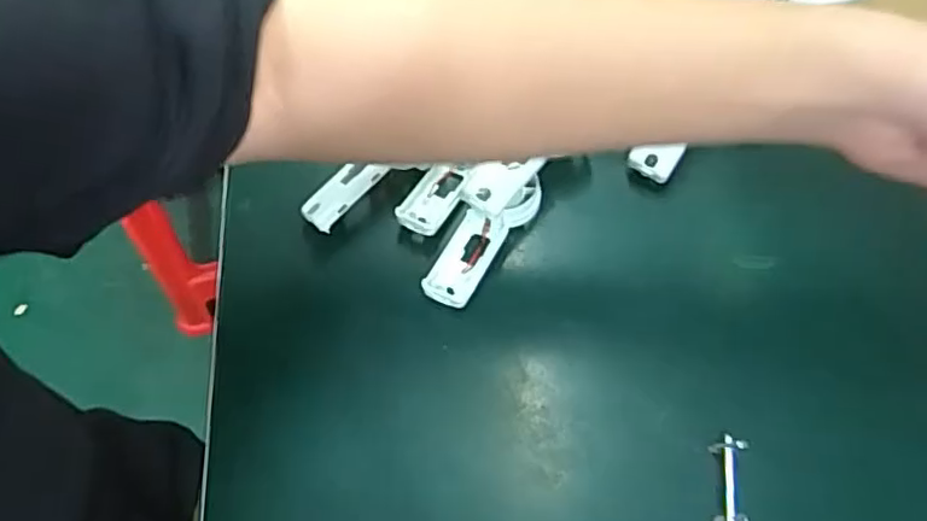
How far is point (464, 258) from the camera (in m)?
0.373
